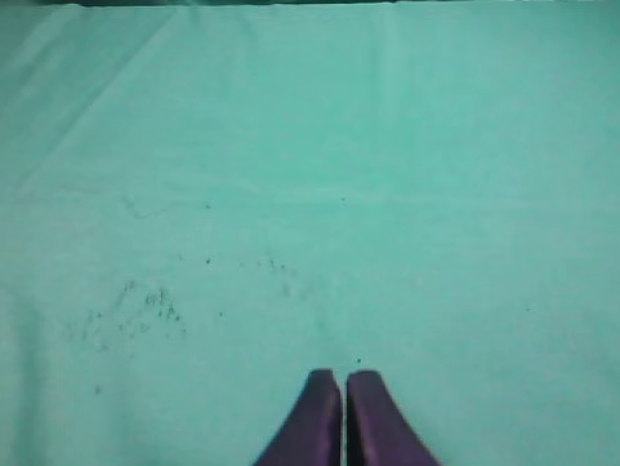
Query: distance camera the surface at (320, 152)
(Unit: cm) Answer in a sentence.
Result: It's roughly 42.9 cm from the lens.
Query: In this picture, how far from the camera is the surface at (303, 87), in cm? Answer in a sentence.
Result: I'd say 50.9 cm.
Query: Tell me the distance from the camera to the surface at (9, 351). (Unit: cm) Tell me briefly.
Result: Estimated at 31.5 cm.
